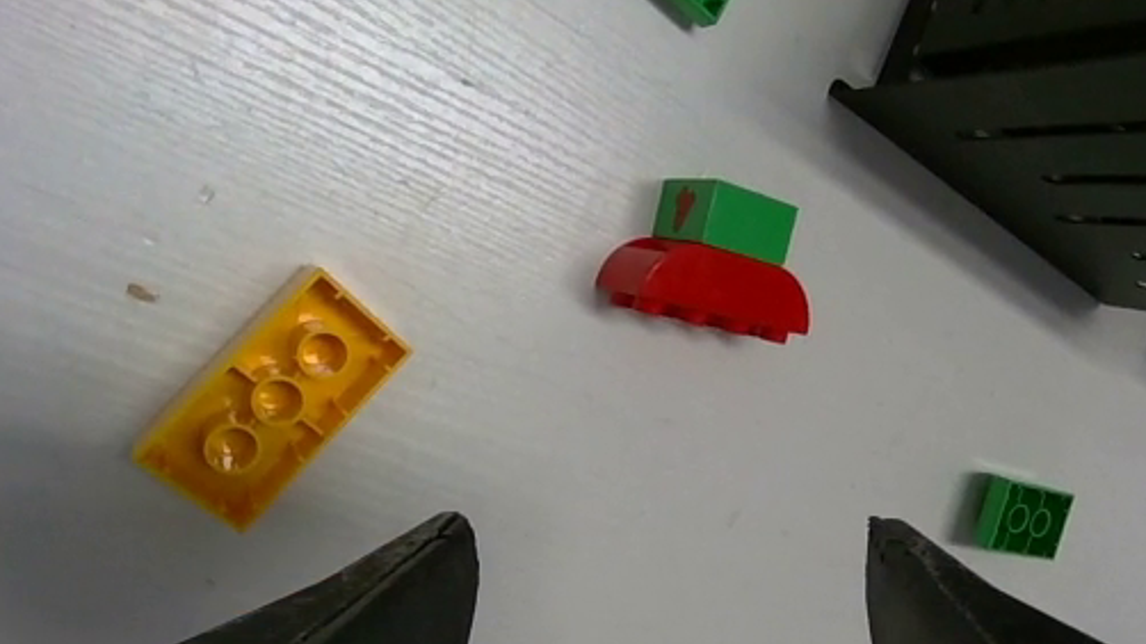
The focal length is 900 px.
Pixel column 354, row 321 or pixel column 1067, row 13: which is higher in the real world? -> pixel column 1067, row 13
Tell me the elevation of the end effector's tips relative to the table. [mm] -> 141
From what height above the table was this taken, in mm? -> 264
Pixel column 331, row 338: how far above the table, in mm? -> 18
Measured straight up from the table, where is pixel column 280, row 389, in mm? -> 18
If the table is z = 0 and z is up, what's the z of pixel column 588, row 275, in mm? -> 0
